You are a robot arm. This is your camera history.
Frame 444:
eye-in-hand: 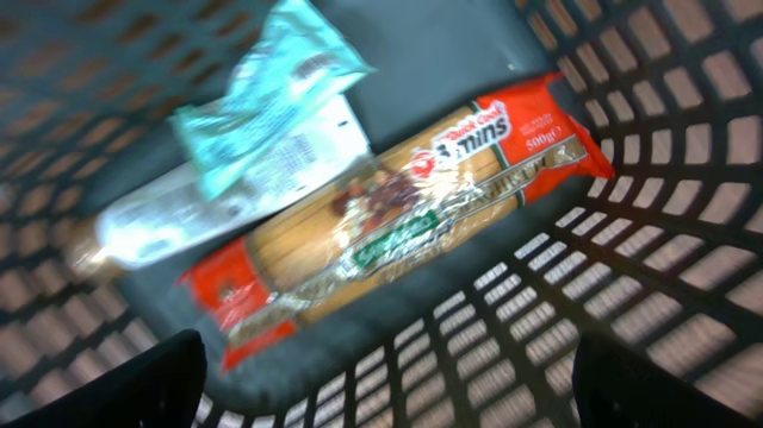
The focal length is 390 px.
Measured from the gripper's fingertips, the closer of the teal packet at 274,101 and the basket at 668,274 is the basket.
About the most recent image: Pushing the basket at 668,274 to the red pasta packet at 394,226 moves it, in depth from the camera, farther
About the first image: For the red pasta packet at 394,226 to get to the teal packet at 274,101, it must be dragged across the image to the left.
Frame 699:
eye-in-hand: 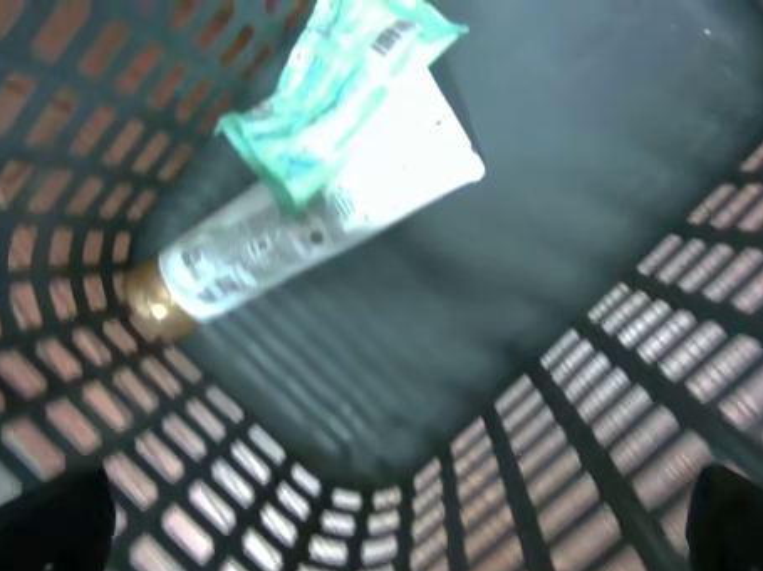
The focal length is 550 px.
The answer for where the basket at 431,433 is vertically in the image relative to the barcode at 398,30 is down.
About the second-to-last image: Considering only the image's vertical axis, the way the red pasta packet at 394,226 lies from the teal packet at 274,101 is down.
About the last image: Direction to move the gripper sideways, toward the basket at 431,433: right.
